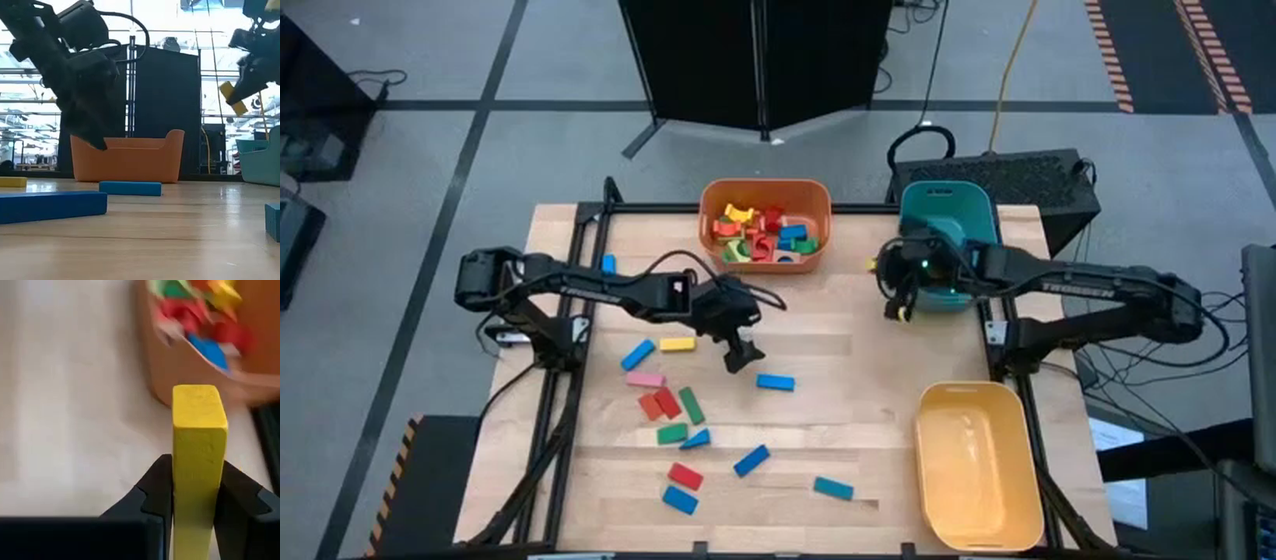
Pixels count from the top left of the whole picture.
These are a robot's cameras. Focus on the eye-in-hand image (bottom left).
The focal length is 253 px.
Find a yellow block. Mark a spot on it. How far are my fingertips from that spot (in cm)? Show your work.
Where the fingertips would meet: at (191, 463), depth ≈ 10.9 cm
Yellow block: at (199, 459), depth ≈ 7.3 cm
Forward = object depth − fingertip depth = 7.3 − 10.9 = -3.6 cm
Right of the fingertips ≈ -0.1 cm
Down from the fingertips ≈ -0.7 cm
Distance = √(forward² + right² + down²) = √((-3.6)² + (-0.1)² + (-0.7)²) = 3.7 cm
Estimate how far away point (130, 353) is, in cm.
32.2
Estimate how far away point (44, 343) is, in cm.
27.9
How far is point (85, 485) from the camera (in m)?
0.25
